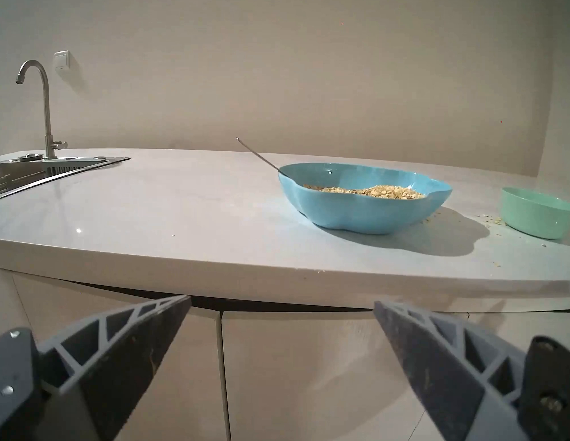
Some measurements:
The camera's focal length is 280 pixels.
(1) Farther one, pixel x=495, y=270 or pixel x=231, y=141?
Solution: Pixel x=231, y=141
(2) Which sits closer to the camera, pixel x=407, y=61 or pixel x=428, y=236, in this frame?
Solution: Pixel x=428, y=236
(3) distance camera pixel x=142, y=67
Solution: 108.1 centimetres
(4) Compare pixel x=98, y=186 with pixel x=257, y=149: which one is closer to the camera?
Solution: Pixel x=98, y=186
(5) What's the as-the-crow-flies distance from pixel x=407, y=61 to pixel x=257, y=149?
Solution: 72.0 centimetres
